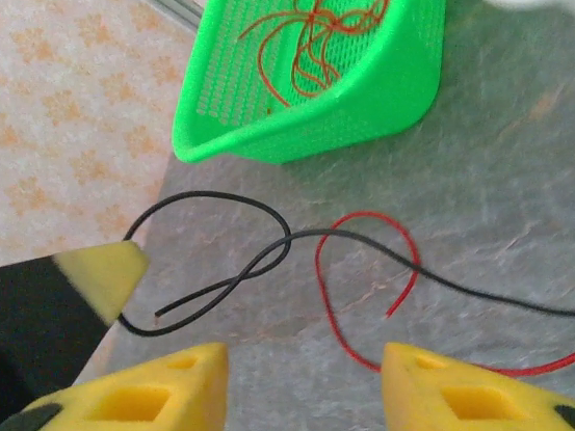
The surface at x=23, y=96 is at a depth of 0.597 m.
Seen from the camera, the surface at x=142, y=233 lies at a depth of 0.697 m.
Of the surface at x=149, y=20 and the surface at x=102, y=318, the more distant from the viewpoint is the surface at x=149, y=20.
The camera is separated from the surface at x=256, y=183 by 0.437 m.
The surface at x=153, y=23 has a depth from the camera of 0.721 m.
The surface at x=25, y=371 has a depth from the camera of 0.146 m.
